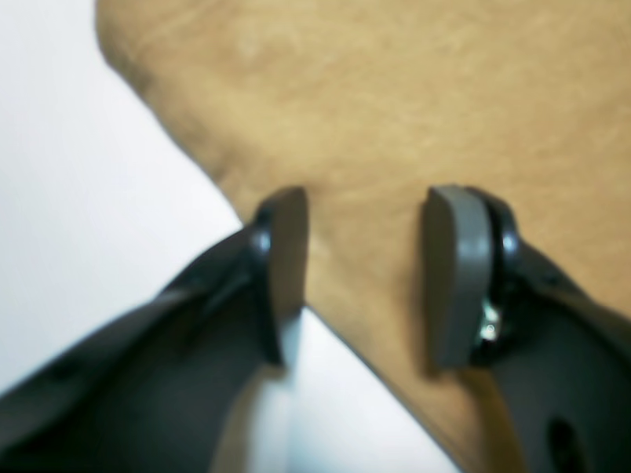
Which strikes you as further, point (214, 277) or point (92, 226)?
point (92, 226)

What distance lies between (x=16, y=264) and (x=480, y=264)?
125 millimetres

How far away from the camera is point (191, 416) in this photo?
0.256 feet

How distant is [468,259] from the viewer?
0.273 ft

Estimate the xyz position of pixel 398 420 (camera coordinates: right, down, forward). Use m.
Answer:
(0.023, 0.050, 0.113)

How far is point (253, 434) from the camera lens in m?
0.12

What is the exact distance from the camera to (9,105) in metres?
0.13

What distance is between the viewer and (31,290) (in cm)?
12.9

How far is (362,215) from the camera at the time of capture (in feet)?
0.40

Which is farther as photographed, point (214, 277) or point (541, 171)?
point (541, 171)

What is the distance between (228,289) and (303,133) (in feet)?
0.20

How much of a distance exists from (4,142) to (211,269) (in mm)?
87

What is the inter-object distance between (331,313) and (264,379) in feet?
0.09

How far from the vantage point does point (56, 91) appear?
0.13 metres

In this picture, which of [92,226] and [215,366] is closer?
[215,366]

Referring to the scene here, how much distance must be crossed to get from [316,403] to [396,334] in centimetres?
2.9

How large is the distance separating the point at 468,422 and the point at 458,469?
0.043 ft

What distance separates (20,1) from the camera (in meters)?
0.14

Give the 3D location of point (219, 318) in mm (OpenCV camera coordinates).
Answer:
(-18, 16, 83)

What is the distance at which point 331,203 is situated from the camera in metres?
0.12

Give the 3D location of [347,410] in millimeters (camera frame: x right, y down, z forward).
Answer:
(9, 48, 116)
